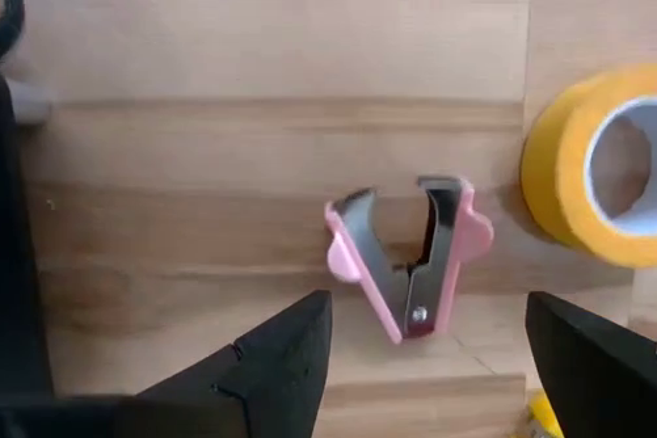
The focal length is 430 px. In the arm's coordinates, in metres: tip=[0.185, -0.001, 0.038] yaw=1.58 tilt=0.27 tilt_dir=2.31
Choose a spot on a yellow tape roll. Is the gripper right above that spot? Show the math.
Yellow tape roll: at (636, 165)
Spot straight below the gripper: (405, 286)
Offset right in the image ≈ 0.091 m
Offset up in the image ≈ 0.037 m
Image right, in the arm's axes = (cos(yaw), sin(yaw)) = (cos(1.58), sin(1.58)) = (-0.009, 1.000)
Image up, in the arm's axes = (-sin(yaw), cos(yaw)) = (-1.000, -0.009)
Move = offset right · image right + offset up · image up = 0.091 · (-0.009, 1.000) + 0.037 · (-1.000, -0.009) = (-0.038, 0.091) m
Goal = tip + move = (0.185, -0.001) + (-0.038, 0.091) = (0.147, 0.090) m
Distance to move = √((-0.038)² + 0.091²) = 0.099 m
Lined up (within 0.02 m)? 0.099 ≥ 0.02, so no
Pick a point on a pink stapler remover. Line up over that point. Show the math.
Pink stapler remover: at (429, 282)
Spot straight below the gripper: (405, 286)
Offset right in the image ≈ 0.008 m
Offset up in the image ≈ 0.000 m
Image right, in the arm's axes = (cos(yaw), sin(yaw)) = (cos(1.58), sin(1.58)) = (-0.009, 1.000)
Image up, in the arm's axes = (-sin(yaw), cos(yaw)) = (-1.000, -0.009)
Move = offset right · image right + offset up · image up = 0.008 · (-0.009, 1.000) + 0.000 · (-1.000, -0.009) = (0.000, 0.008) m
Goal = tip + move = (0.185, -0.001) + (0.000, 0.008) = (0.185, 0.007) m
Distance to move = √(0.000² + 0.008²) = 0.008 m
Already lined up (within 0.02 m)? 0.008 < 0.02, so yes
